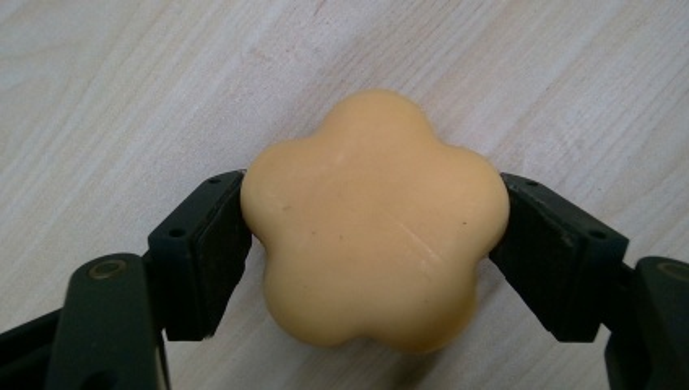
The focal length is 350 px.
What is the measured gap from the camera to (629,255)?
10.8 centimetres

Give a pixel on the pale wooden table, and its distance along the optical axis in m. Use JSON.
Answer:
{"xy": [122, 83], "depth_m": 0.116}

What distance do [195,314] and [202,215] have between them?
20mm

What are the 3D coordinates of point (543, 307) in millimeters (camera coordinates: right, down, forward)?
(44, 25, 76)

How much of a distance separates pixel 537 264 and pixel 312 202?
0.05 metres

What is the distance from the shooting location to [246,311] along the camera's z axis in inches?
4.39

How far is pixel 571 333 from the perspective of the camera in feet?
0.24

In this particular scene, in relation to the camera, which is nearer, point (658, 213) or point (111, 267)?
point (111, 267)

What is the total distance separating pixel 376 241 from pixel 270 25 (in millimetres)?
86

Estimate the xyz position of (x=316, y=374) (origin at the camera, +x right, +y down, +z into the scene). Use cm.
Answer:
(-0.8, 5.6, 11.0)

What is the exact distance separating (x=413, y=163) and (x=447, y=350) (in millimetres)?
69

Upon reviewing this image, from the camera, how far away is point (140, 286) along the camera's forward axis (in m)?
0.06

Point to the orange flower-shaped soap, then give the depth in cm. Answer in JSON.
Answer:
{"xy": [374, 220], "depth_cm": 6.9}

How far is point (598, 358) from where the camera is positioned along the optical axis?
10.7 centimetres

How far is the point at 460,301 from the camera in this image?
0.07 m

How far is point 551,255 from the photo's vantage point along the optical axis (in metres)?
0.07

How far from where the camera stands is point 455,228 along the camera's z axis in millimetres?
68

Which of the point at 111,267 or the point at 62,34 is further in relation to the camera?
the point at 62,34
